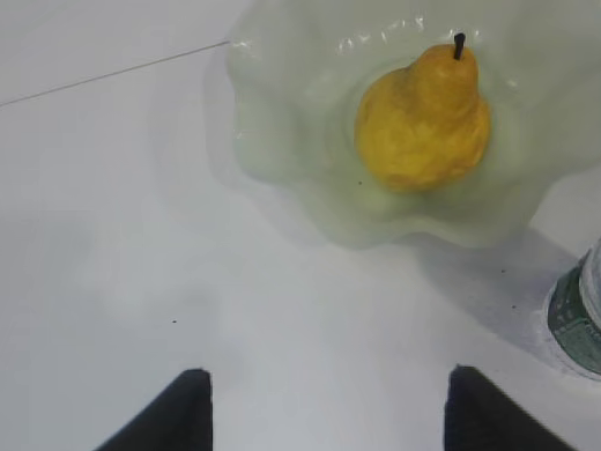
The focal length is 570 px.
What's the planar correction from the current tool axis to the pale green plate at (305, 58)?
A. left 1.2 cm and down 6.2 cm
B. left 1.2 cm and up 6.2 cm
B
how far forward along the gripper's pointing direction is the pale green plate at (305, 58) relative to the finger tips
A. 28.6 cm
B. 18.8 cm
A
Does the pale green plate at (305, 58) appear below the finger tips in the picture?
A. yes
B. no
B
